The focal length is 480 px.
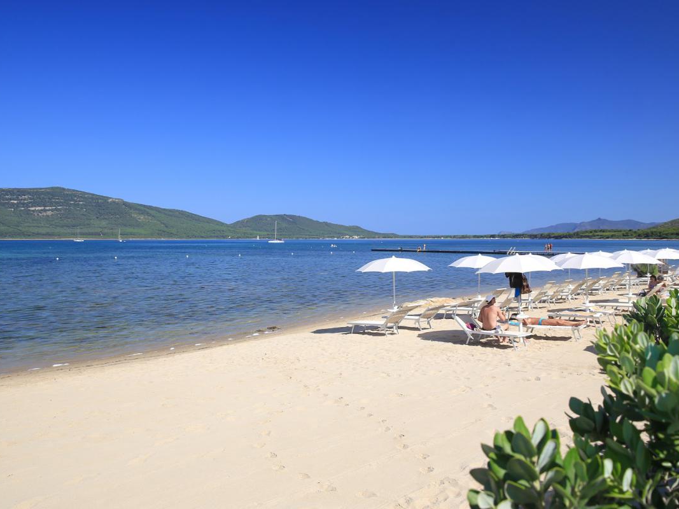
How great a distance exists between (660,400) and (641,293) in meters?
17.5

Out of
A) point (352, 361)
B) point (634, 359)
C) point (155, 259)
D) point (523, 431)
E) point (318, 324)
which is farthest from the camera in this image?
point (155, 259)

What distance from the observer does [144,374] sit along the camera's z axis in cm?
882

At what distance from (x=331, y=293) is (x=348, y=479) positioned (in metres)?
19.2

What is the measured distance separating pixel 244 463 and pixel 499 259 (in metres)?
9.71

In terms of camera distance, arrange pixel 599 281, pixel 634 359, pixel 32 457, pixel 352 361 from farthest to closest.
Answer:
pixel 599 281
pixel 352 361
pixel 32 457
pixel 634 359

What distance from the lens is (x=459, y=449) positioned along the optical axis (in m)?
4.74

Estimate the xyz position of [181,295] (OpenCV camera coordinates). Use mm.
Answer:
(-7292, 1907, 22744)

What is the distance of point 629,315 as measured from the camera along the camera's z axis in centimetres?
348

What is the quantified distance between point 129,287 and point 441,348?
843 inches

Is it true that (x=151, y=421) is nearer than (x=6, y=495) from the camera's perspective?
No

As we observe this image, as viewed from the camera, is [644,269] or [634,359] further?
[644,269]

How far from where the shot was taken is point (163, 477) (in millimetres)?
4528

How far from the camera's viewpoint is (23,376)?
9.58 metres

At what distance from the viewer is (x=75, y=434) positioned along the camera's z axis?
5806 mm

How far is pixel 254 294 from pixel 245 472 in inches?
747

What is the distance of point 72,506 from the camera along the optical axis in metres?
4.13

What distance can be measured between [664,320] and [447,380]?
4.51 m

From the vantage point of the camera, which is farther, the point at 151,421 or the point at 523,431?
the point at 151,421

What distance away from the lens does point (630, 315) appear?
3408mm

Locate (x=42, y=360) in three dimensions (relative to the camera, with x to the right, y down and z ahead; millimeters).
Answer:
(-6564, 2352, 11064)

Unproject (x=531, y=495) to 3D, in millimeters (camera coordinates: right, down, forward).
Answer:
(569, 717, 1405)

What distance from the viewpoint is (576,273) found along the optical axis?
35298mm
